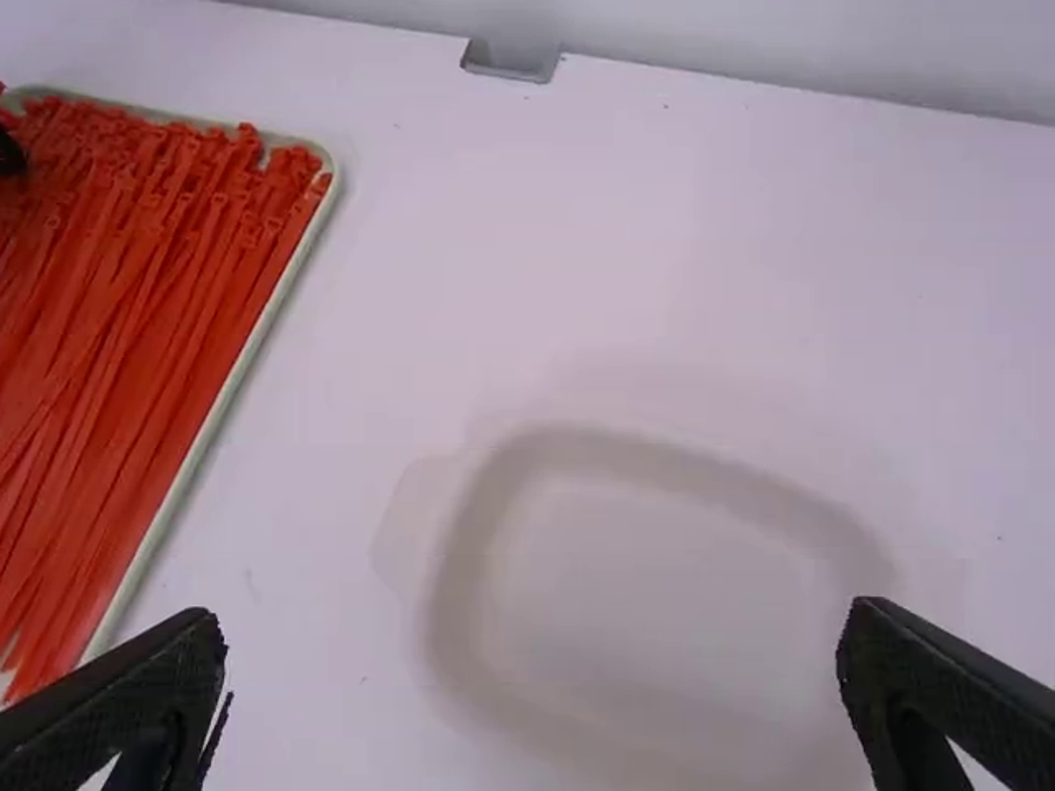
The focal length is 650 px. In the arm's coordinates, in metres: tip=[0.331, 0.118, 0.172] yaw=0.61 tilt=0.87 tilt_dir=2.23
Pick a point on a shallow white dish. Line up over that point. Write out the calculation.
Shallow white dish: pixel (495, 478)
Where the gripper would land: (567, 673)
Gap right in the picture: about -0.032 m
Gap up in the picture: about 0.090 m
Picture right, in the arm's axes = (cos(yaw), sin(yaw)) = (cos(0.61), sin(0.61)) = (0.820, 0.573)
Picture up, in the arm's axes = (-sin(yaw), cos(yaw)) = (-0.573, 0.820)
Move = gap right * picture right + gap up * picture up = -0.032 * (0.820, 0.573) + 0.090 * (-0.573, 0.820) = (-0.078, 0.055) m
Target = tip + move = (0.331, 0.118) + (-0.078, 0.055) = (0.253, 0.173) m
Length of the move = sqrt((-0.078)^2 + 0.055^2) = 0.095 m
Lined up before moving (within 0.02 m)? 0.095 >= 0.02, so no
